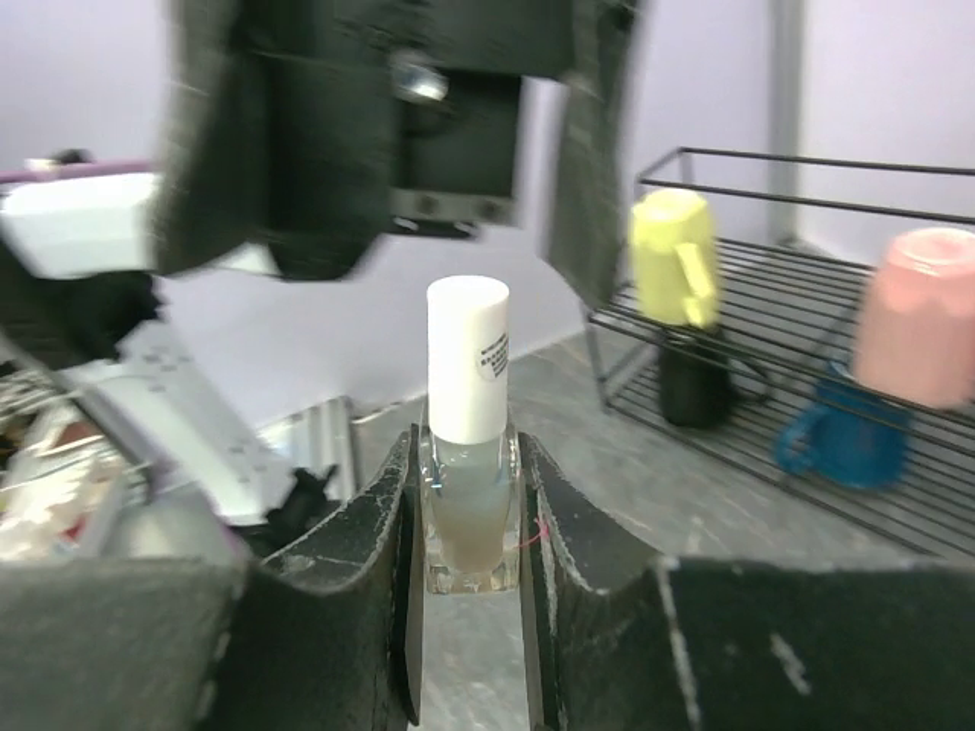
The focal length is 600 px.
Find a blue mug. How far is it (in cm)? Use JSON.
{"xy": [847, 437], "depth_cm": 51.2}
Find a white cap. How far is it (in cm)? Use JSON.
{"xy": [465, 305], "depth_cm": 10.6}
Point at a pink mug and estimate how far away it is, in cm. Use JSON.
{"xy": [916, 334], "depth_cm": 40.1}
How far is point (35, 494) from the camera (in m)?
0.812
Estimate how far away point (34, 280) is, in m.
0.374
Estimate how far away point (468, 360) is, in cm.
11.1
